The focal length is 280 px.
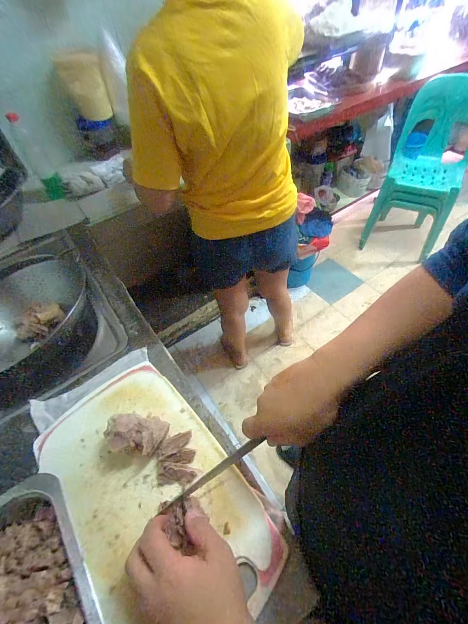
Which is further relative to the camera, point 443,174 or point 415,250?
point 415,250

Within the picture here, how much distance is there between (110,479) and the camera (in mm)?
417

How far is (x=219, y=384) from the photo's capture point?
4.816 feet

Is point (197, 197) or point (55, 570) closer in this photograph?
point (55, 570)

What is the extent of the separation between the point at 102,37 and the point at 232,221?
0.746 m

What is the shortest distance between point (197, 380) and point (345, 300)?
39.83 inches

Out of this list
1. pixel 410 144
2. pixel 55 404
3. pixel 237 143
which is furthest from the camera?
pixel 410 144

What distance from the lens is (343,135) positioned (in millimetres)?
2015

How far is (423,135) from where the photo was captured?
1.809 m

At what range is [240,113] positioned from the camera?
1.901 ft

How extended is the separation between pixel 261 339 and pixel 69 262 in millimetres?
1092

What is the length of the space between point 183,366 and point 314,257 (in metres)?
0.973

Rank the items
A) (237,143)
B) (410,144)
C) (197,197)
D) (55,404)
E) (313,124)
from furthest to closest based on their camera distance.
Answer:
(410,144), (313,124), (197,197), (237,143), (55,404)

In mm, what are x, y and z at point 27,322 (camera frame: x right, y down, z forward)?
(-532, 27, 718)

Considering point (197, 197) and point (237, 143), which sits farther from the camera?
point (197, 197)

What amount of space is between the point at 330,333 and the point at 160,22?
1507 mm

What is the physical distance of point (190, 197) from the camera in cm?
73.6

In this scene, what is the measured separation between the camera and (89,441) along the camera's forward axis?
0.450m

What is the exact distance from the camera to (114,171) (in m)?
0.953

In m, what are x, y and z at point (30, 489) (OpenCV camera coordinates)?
(-0.276, 0.240, 0.378)

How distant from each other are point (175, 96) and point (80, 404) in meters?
0.589

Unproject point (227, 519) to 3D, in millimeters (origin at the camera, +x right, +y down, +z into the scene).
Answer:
(-9, 278, 375)

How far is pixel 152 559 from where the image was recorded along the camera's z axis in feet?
1.020
